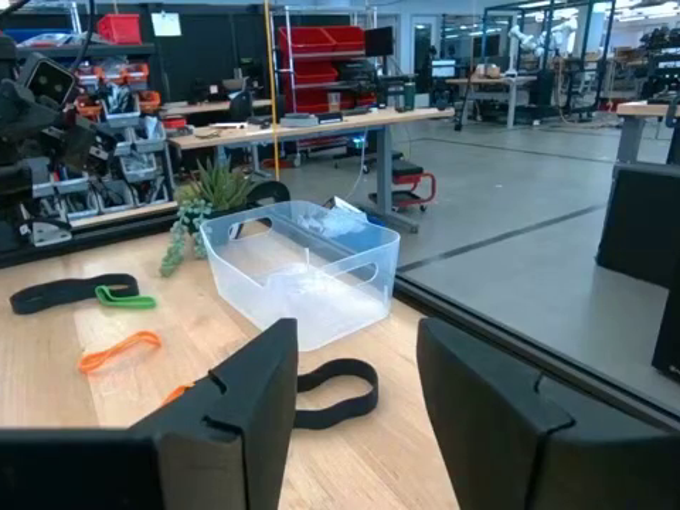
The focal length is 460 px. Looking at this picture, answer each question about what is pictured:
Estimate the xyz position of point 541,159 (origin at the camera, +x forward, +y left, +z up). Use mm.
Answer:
(4691, -2003, 952)

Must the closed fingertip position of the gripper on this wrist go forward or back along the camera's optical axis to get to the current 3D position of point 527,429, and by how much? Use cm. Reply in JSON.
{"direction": "back", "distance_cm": 4.7}

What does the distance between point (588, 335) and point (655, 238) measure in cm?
68.0

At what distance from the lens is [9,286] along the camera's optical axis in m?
0.551

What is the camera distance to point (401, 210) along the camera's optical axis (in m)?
3.432

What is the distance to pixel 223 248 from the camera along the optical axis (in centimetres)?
52.6

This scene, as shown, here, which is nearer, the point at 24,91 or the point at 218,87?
the point at 24,91

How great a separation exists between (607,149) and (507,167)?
3.941ft

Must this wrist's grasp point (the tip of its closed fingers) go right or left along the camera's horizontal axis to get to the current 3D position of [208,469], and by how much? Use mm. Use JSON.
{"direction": "left", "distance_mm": 17}

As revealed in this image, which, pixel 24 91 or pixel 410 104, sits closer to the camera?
pixel 24 91

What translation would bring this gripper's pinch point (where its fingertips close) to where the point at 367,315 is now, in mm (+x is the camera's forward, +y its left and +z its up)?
(311, -21, -36)

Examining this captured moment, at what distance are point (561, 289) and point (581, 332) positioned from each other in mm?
389

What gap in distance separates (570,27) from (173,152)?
4.450 m

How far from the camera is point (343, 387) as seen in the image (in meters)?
0.354

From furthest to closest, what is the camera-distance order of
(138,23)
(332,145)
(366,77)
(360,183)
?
(332,145)
(360,183)
(366,77)
(138,23)

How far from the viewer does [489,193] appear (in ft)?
12.465

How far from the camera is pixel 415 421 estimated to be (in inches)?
12.49

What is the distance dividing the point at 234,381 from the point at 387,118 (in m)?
2.814

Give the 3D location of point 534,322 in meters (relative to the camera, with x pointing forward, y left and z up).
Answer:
(1.984, -0.819, -0.284)

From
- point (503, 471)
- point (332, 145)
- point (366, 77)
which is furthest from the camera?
point (332, 145)

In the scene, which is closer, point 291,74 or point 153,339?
point 153,339

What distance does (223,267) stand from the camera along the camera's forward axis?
0.458 meters

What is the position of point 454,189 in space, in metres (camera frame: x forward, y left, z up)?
(3.946, -0.957, 0.556)

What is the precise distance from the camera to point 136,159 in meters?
2.147

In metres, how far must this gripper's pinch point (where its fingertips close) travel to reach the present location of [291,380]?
0.023

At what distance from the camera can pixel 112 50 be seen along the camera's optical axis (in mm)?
1983

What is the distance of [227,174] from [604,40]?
5.157m
